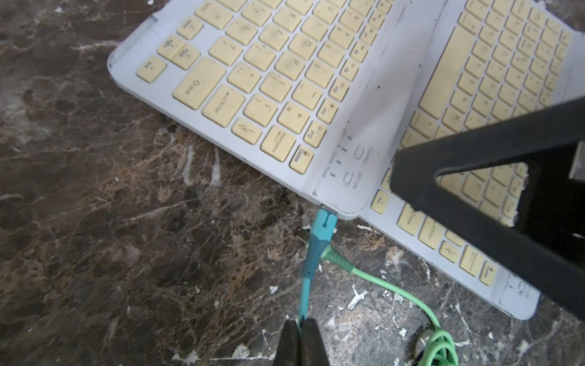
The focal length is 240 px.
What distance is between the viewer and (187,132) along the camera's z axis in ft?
0.521

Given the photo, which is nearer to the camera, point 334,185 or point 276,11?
point 334,185

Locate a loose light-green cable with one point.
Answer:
[398, 292]

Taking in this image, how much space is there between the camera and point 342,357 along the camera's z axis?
0.471 ft

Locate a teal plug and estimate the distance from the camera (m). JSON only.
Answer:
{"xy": [324, 224], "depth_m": 0.116}

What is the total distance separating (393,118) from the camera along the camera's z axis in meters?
0.145

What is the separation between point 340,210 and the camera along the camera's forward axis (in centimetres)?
12.1

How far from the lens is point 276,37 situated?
15.1 cm

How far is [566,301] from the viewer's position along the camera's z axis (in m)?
0.058

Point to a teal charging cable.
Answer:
(307, 274)

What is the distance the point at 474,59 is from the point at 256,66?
0.586ft

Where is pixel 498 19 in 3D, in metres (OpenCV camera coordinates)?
(0.175, -0.130, 0.209)

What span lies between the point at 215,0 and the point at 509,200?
23.7cm

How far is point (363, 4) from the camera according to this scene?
0.569 feet

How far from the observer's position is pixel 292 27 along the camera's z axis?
0.509ft

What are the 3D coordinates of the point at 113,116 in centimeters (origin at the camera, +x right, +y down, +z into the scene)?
(-11.0, -3.8, 15.5)

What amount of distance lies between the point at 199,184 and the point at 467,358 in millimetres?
205

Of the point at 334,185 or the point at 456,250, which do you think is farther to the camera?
the point at 456,250

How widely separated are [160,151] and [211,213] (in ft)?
0.158
